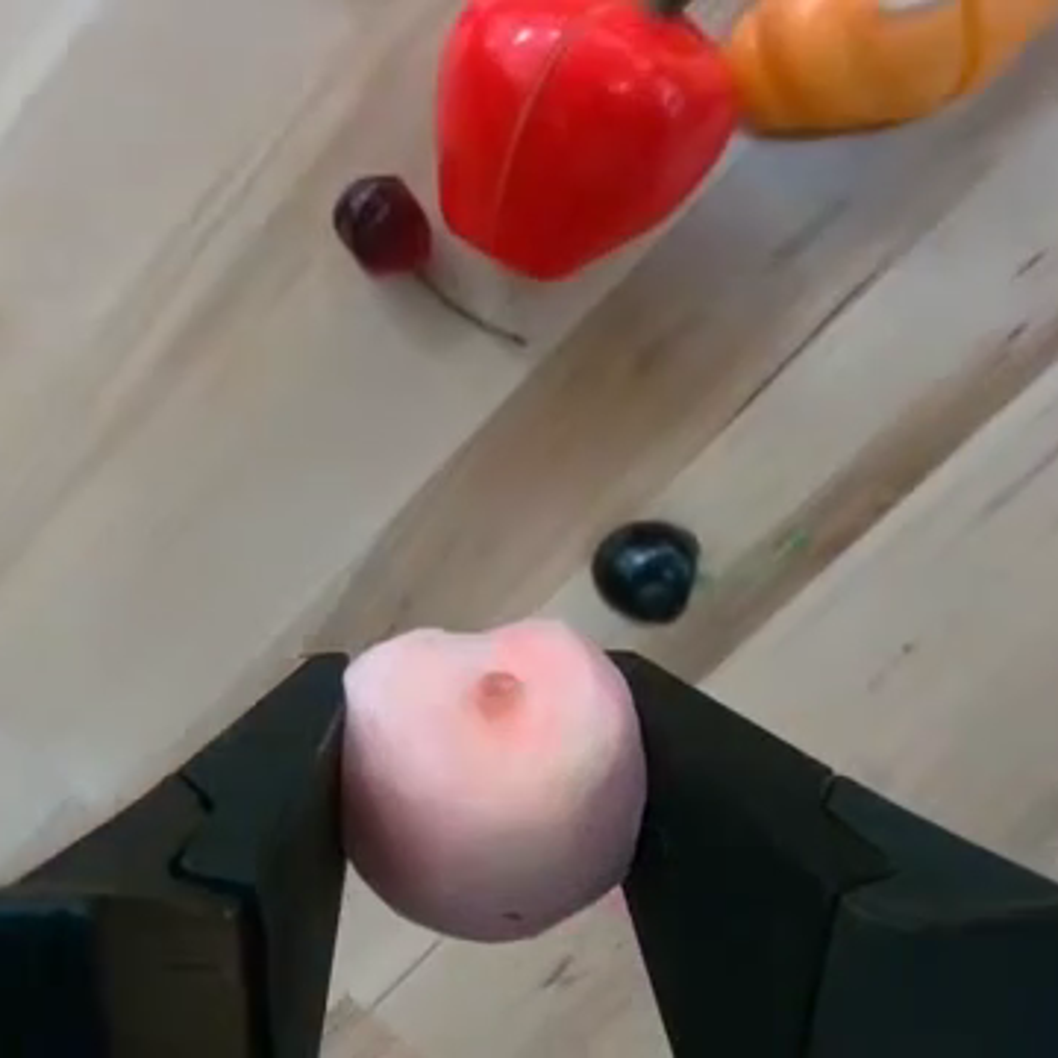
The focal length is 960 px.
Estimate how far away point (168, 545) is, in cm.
24.9
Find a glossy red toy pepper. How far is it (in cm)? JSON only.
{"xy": [574, 124], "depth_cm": 17.8}
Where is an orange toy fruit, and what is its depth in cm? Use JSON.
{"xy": [868, 60], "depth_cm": 18.8}
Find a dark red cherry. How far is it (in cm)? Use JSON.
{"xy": [383, 218], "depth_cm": 21.3}
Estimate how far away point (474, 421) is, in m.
0.236
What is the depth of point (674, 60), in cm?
17.5
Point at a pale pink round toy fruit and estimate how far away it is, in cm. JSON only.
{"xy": [492, 777], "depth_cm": 8.6}
